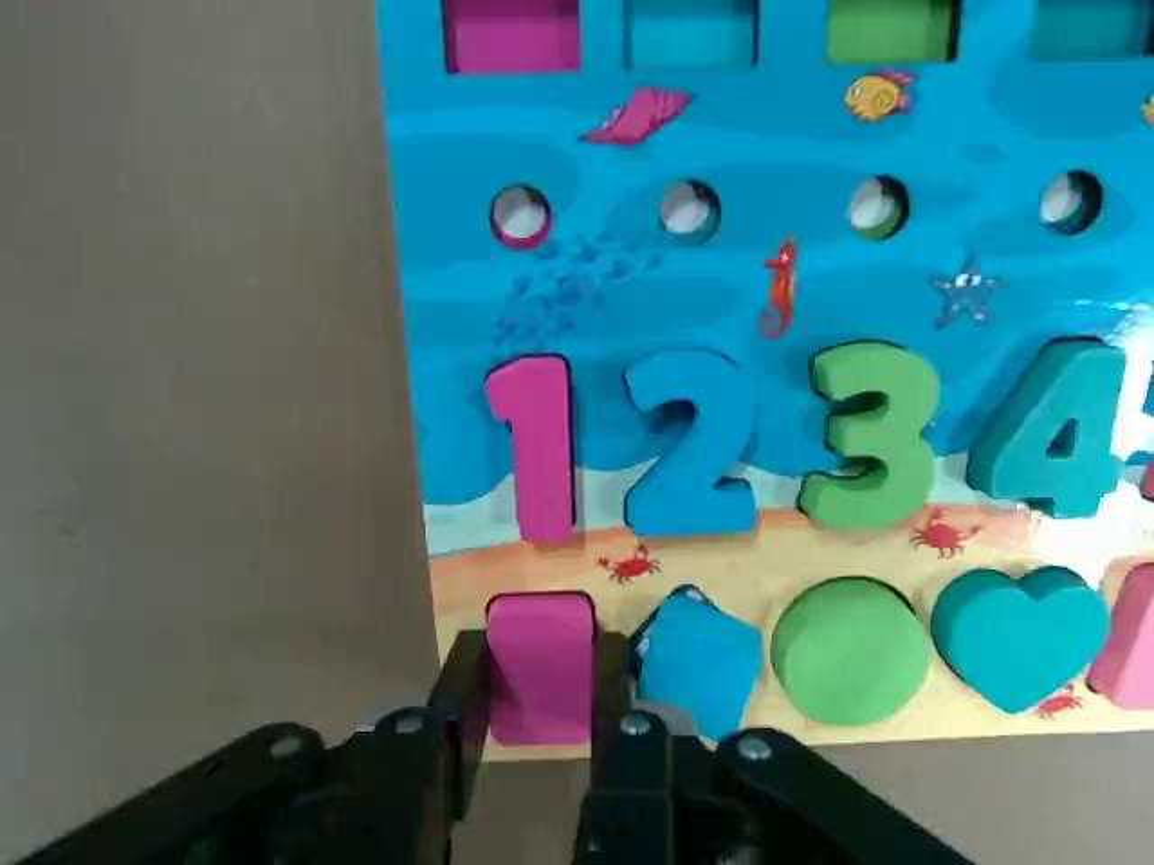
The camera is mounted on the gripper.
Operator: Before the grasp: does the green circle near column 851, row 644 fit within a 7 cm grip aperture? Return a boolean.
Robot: True
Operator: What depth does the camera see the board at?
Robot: About 13.7 cm
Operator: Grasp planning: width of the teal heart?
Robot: About 3.4 cm
